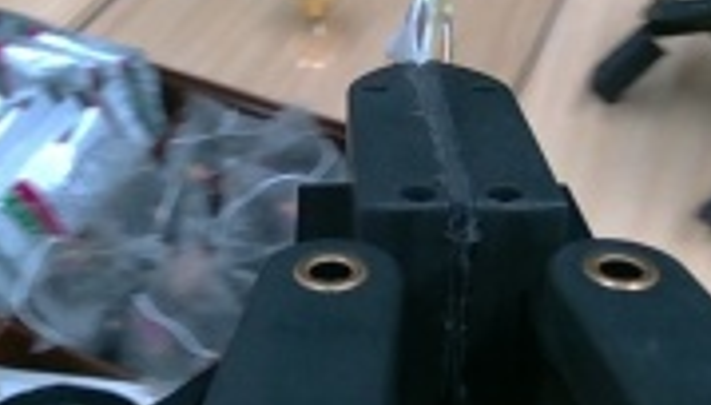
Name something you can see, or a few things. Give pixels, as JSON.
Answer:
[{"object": "small thin sachet", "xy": [423, 21]}]

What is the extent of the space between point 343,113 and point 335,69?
0.04 m

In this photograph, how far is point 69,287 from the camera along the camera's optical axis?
11.63 inches

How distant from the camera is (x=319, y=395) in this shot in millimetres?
64

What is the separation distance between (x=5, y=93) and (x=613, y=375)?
36.1 cm

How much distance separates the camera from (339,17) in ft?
1.62

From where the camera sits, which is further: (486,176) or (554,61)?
(554,61)

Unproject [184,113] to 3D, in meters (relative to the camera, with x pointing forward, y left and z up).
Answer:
(0.363, 0.072, 0.038)

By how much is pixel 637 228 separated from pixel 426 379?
31.9 centimetres

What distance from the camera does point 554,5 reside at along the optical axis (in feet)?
1.63

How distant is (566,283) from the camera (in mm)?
78

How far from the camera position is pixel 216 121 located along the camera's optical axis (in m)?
0.35

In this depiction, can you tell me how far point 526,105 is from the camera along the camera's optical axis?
443 mm

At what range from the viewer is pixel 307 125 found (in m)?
0.34

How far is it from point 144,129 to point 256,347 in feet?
1.02

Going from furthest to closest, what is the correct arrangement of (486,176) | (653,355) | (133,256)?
(133,256)
(486,176)
(653,355)

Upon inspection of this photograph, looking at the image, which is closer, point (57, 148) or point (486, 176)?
point (486, 176)

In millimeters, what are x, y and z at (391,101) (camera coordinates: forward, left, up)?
(125, -5, 15)
